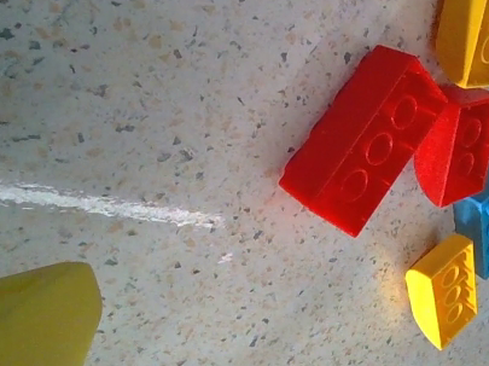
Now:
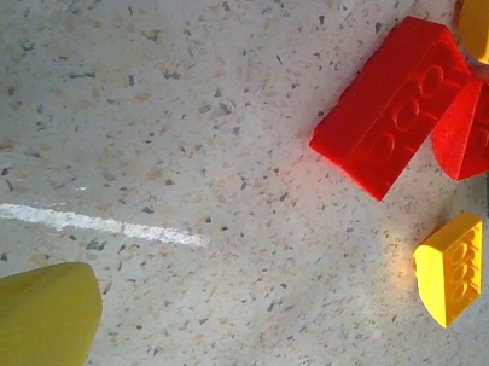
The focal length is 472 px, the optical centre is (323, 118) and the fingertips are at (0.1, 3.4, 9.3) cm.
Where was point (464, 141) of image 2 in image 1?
[445, 168]
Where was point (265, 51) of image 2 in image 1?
[224, 94]
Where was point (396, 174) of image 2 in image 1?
[372, 208]
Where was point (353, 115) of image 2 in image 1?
[322, 152]
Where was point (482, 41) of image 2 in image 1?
[459, 65]
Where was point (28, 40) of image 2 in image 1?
out of view
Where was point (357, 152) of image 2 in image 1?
[327, 192]
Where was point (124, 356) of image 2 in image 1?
out of view
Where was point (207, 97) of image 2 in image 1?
[164, 145]
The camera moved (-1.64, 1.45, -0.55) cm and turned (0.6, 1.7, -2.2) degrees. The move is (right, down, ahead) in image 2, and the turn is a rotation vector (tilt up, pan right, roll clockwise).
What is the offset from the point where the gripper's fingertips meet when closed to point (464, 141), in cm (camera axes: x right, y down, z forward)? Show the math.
In image 1: (445, 168)
Lens distortion: small
Corrected for the turn = (445, 168) rotated by (-0.6, -1.7, 2.2) degrees = (428, 177)
Disparity in x = 428 - 464 = -36 px
Pixels from centre = 428 - 323 = 105 px
Depth = (focal length * move right - pixels from centre * move ahead) / disparity = (472 * (-1.64) - 105 * (-0.55)) / (-36) = (-774.08 - (-57.75)) / (-36) = -716.33 / (-36) = 19.9 cm
Right of the camera = (x - centre x) * depth / focal length = (464 - 323) * 19.9 / 472 = 5.9 cm
Down from the camera = (y - centre y) * depth / focal length = (141 - 118) * 19.9 / 472 = 1.0 cm
From the fingertips = (right, down, depth) - fingertips = (5.9, 1.0, 19.9) - (0.1, 3.4, 9.3) = (5.8, -2.4, 10.6) cm
Between the fingers? no
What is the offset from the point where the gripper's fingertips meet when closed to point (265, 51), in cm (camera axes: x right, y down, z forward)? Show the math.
In image 1: (224, 94)
Lens distortion: small
Corrected for the turn = (224, 94) rotated by (-0.6, -1.7, 2.2) degrees = (210, 95)
Disparity in x = 210 - 265 = -55 px
Pixels from centre = 210 - 323 = -113 px
Depth = (focal length * move right - pixels from centre * move ahead) / disparity = (472 * (-1.64) - (-113) * (-0.55)) / (-55) = (-774.08 - 62.15) / (-55) = -836.23 / (-55) = 15.2 cm
Right of the camera = (x - centre x) * depth / focal length = (265 - 323) * 15.2 / 472 = -1.9 cm
Down from the camera = (y - centre y) * depth / focal length = (51 - 118) * 15.2 / 472 = -2.2 cm
From the fingertips = (right, down, depth) - fingertips = (-1.9, -2.2, 15.2) - (0.1, 3.4, 9.3) = (-2.0, -5.6, 5.9) cm
Between the fingers? no
